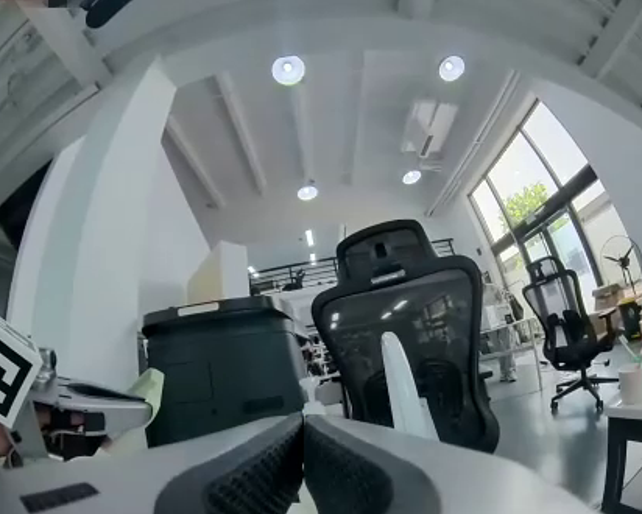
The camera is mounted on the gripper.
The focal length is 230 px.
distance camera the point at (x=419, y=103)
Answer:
around 462 centimeters
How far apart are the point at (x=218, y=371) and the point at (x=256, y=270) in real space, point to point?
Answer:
around 616 centimeters
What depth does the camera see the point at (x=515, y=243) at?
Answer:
around 490 centimeters
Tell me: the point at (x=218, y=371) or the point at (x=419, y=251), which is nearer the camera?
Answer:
the point at (x=218, y=371)
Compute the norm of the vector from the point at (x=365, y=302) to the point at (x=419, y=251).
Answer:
around 23 centimeters
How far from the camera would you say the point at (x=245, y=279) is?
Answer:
around 198 centimeters
